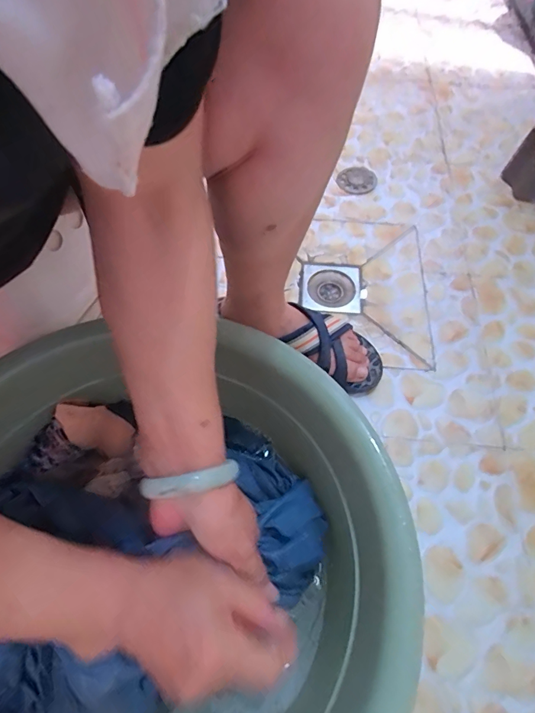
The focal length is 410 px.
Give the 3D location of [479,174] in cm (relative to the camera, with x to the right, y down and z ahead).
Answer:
(42.1, -36.2, 81.9)

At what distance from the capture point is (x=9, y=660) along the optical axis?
1.095 feet

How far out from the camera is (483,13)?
42.95 inches

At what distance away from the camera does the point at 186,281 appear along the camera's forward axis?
28.3 centimetres

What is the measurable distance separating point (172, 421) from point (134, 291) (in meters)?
0.096

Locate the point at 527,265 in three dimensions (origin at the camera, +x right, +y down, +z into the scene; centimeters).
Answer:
(44.1, -15.4, 70.1)

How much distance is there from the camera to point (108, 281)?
29.4cm

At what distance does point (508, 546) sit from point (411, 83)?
0.995m

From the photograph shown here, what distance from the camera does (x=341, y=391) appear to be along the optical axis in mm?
404

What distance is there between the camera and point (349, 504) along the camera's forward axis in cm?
39.0

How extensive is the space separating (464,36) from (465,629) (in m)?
1.398

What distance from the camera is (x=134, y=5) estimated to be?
0.391 feet

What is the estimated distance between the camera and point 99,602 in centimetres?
26.7

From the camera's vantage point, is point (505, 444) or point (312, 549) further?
point (505, 444)

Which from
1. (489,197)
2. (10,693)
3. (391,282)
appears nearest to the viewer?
(10,693)

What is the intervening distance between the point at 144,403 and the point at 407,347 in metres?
0.443

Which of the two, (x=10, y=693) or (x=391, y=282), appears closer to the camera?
(x=10, y=693)

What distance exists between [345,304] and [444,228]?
24.8 centimetres

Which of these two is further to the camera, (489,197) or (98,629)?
(489,197)

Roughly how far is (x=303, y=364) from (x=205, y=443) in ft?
0.483

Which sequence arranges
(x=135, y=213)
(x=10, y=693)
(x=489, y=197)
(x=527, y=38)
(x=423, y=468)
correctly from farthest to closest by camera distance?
(x=527, y=38), (x=489, y=197), (x=423, y=468), (x=10, y=693), (x=135, y=213)

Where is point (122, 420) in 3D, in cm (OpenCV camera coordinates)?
(-16.9, 7.4, 48.3)

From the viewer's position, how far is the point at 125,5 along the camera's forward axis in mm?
119
